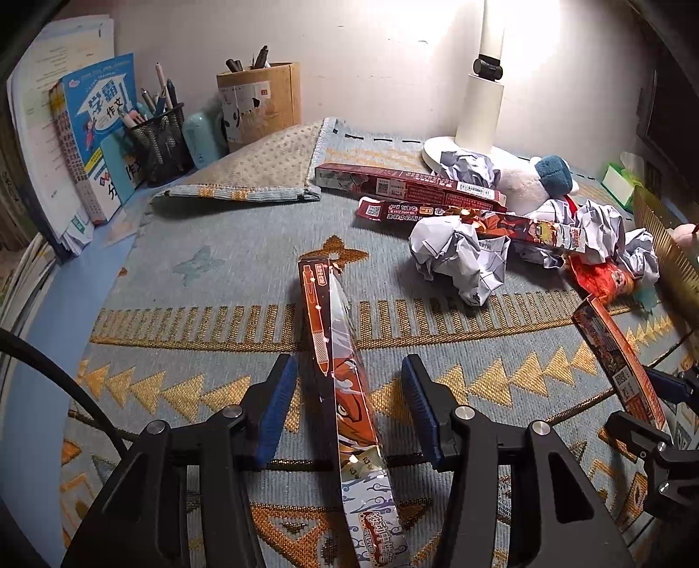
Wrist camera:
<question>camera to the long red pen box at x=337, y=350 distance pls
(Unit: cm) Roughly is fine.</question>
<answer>11 centimeters.</answer>
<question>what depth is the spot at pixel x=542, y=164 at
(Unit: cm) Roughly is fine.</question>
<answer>16 centimeters.</answer>
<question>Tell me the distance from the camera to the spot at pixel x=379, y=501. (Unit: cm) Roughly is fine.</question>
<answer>7 centimeters.</answer>
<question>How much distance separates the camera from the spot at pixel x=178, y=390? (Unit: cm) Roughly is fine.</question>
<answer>12 centimeters.</answer>
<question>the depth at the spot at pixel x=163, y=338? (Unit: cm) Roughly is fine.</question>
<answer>14 centimeters.</answer>
